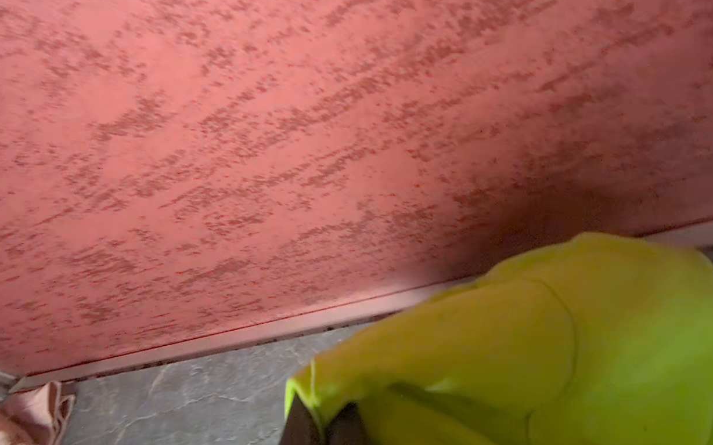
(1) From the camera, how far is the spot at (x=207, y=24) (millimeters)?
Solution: approx. 227 millimeters
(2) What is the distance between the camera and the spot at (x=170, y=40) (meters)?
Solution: approx. 0.233 meters
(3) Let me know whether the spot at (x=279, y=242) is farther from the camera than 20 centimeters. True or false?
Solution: true
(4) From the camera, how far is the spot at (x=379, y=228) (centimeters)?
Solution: approx. 39.6 centimeters
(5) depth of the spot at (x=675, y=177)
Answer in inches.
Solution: approx. 14.0 inches
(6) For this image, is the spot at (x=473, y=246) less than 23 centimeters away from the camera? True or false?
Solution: false
